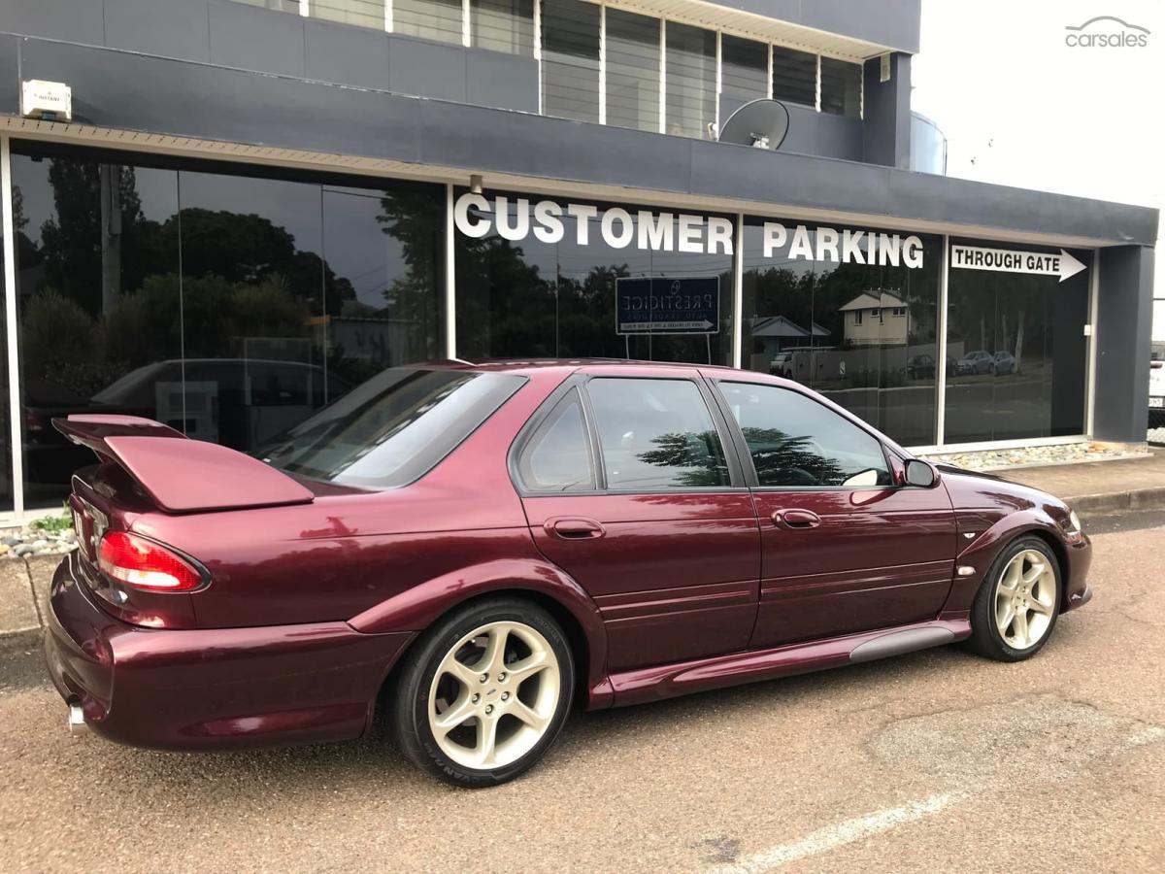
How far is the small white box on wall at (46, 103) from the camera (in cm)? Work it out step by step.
Opposite edges: (20, 100), (72, 100)
True size ≈ 35.4 cm
Size in pixels = 72 - 20 = 52 px
Focal length ≈ 900 px
Distance = focal length * true size / size in pixels = 900 * 35.4 / 52 = 612.7 cm
